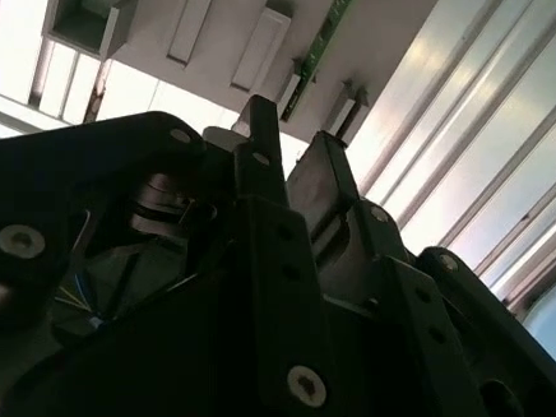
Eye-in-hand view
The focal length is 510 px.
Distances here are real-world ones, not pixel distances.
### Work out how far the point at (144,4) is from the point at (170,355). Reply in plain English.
A string stretched from the point at (144,4) to the point at (170,355) would measure 10.7 inches.

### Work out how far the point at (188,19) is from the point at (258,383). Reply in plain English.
A string stretched from the point at (188,19) to the point at (258,383) would measure 10.5 inches.

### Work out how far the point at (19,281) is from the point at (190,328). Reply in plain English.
A string stretched from the point at (19,281) to the point at (190,328) would measure 1.0 inches.

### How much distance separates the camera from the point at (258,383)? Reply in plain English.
Relative to the camera, the point at (258,383) sits at a depth of 2.5 inches.

